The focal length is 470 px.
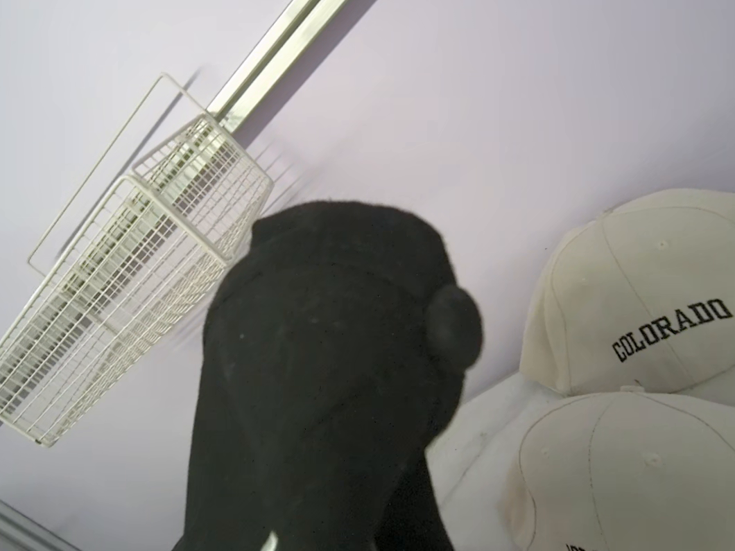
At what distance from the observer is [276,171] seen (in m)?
0.45

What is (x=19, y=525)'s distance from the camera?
72.1cm

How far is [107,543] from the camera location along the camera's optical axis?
755 mm

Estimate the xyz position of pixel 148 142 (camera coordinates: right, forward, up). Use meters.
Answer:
(-0.208, 0.422, 0.117)

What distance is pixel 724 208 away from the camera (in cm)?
37.4

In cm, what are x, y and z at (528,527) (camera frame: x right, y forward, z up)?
(12.2, 37.3, -18.1)

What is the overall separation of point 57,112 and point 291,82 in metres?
0.22

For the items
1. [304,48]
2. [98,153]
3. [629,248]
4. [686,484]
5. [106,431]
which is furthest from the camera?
[106,431]

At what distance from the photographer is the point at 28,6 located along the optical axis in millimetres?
371

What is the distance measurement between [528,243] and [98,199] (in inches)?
17.06

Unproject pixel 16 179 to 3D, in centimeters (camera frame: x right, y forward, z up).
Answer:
(-35.8, 44.2, 9.2)

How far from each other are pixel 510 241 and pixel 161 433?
1.682ft

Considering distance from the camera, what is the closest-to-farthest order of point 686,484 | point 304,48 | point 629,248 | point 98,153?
point 686,484, point 304,48, point 629,248, point 98,153

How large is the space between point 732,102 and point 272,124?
1.264 feet

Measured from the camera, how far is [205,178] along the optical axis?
42.4 centimetres

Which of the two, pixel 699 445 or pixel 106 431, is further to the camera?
pixel 106 431

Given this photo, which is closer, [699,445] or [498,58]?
[699,445]

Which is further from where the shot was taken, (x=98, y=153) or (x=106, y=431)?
(x=106, y=431)

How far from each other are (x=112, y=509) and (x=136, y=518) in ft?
0.13

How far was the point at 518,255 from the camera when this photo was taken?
486 millimetres

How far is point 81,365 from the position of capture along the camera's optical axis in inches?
21.57

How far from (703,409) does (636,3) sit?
0.28m

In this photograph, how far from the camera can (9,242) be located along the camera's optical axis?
1.563 feet
